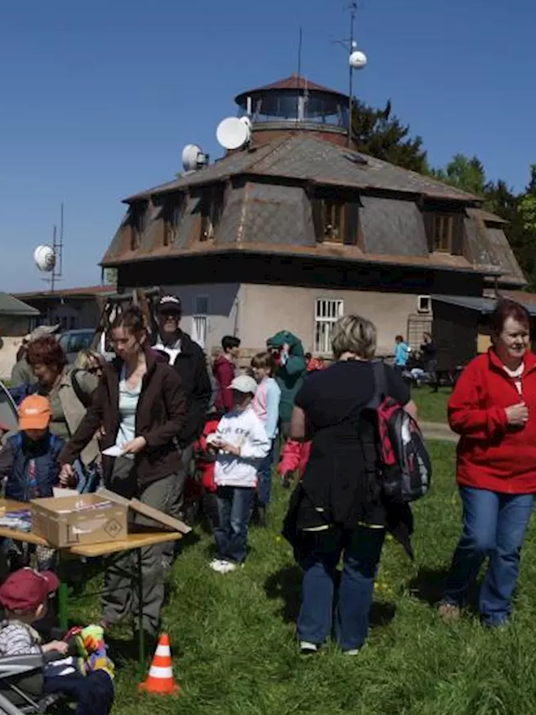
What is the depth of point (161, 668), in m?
5.562
